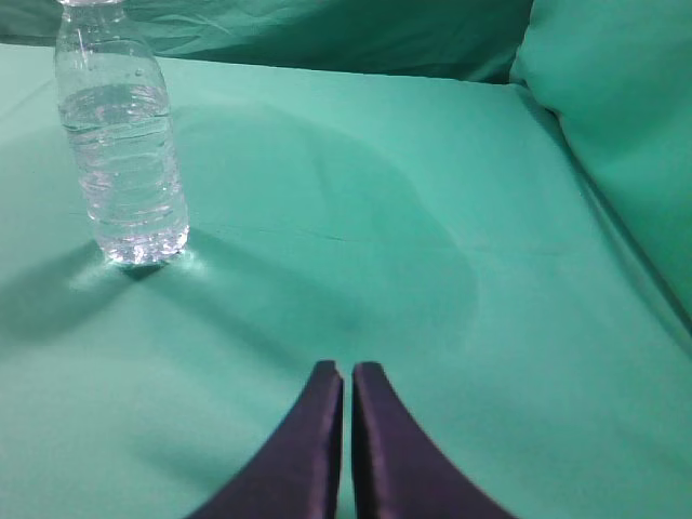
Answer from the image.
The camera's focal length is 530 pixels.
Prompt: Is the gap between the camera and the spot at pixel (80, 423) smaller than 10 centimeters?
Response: no

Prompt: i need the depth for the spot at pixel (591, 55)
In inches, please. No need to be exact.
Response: 18 inches, roughly.

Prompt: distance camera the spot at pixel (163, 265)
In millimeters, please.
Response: The depth is 366 millimeters.

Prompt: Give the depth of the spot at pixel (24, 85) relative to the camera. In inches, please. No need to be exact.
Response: That's 22 inches.

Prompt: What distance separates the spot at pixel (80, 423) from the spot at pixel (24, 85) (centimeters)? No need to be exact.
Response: The distance is about 44 centimeters.

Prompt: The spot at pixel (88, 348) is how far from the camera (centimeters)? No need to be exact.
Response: I'd estimate 31 centimeters.

